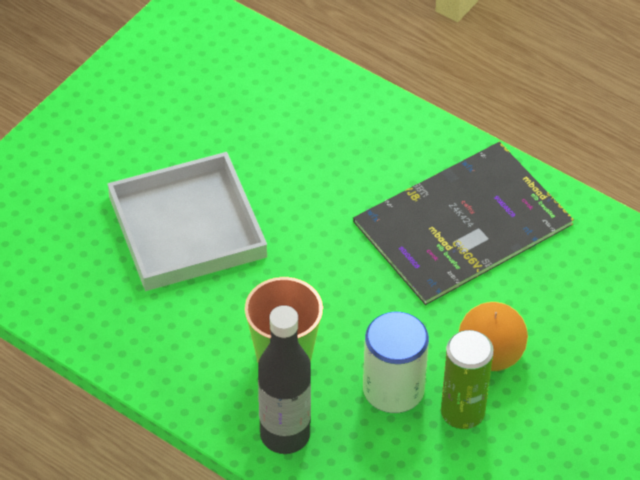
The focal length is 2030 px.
Would you say the book at (462, 222) is behind the spot at pixel (493, 121), depth-wise, from the camera's view? Answer: No.
Would you say the tray at (187, 221) is behind the spot at pixel (542, 151), depth-wise, from the camera's view? Answer: No.
Estimate the real-world distance between the can at (466, 379) and the tray at (187, 221). Answer: About 0.47 metres.
How far off is the spot at pixel (562, 215) from whoever took this picture? Answer: About 2.57 metres.
How far is it from the spot at pixel (271, 303) over to the book at (462, 222)? Answer: About 0.30 metres.
Checking: how far is the can at (466, 379) from my camera right now? Answer: About 2.30 metres.
I'd like to know the distance between the spot at pixel (542, 151) and the spot at pixel (97, 286). Answer: About 1.55 metres.
